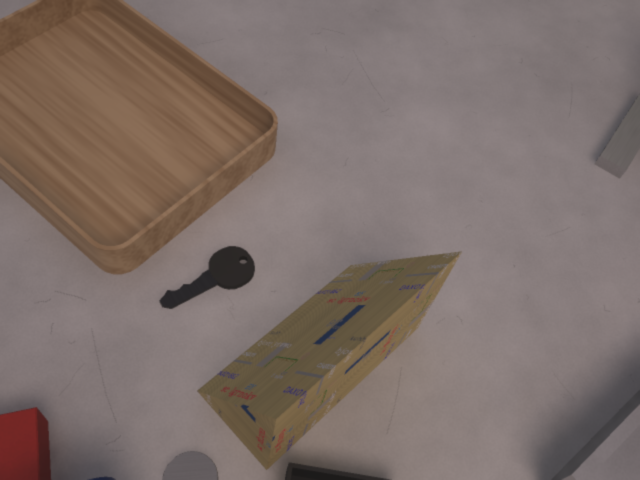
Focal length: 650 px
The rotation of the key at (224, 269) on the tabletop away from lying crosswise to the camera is 34 degrees.
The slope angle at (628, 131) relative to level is 0 degrees.
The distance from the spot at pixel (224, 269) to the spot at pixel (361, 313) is 83 mm.
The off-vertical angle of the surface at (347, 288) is 32 degrees.
